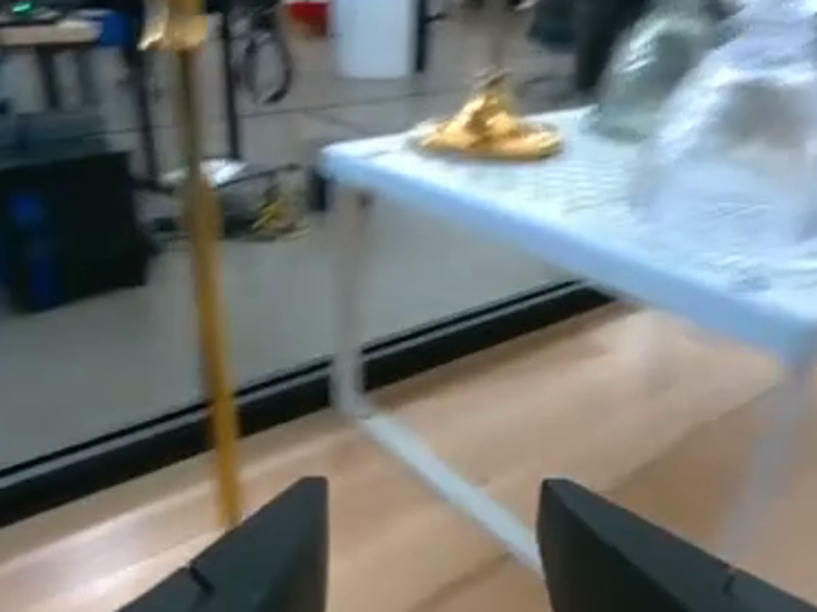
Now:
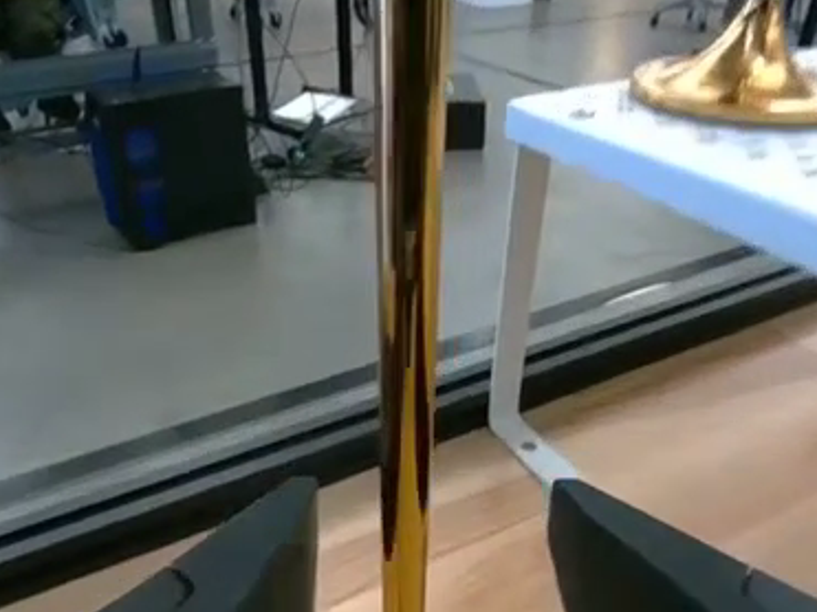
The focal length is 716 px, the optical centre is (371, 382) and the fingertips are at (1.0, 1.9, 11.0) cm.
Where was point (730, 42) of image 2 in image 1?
[478, 105]
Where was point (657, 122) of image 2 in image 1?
[431, 160]
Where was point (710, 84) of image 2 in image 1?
[465, 133]
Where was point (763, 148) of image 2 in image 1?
[504, 177]
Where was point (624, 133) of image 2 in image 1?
[408, 169]
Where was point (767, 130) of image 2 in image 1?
[506, 165]
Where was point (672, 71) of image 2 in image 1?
[441, 124]
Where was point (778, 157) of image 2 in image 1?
[515, 183]
